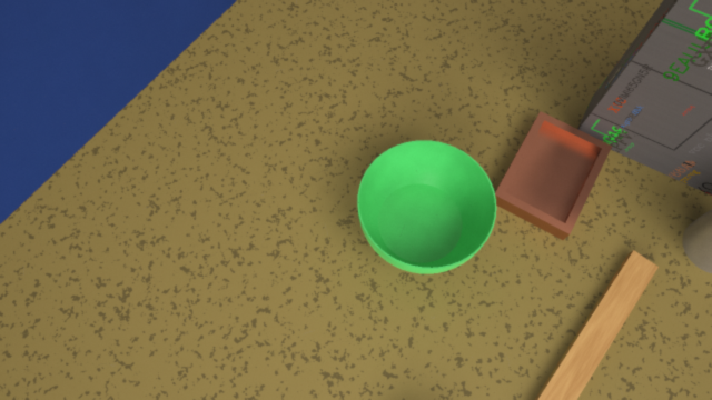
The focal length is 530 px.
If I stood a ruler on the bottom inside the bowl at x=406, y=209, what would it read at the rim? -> Roughly 0.041 meters.
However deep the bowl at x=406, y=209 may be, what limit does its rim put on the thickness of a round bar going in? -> Roughly 0.091 meters.
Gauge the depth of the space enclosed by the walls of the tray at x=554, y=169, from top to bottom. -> Roughly 0.008 meters.
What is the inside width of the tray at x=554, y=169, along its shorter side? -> Roughly 0.048 meters.
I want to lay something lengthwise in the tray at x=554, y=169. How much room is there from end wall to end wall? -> Roughly 0.071 meters.
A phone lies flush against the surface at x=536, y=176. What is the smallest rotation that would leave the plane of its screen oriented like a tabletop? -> Roughly 0 degrees.
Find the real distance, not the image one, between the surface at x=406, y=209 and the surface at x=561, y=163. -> Roughly 0.126 meters.
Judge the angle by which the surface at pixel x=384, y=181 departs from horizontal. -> Roughly 60 degrees.
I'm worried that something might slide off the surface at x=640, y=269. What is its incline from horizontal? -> Roughly 0 degrees.
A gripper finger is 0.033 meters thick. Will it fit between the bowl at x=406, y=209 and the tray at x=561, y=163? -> No.
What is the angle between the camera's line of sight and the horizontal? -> Roughly 68 degrees.
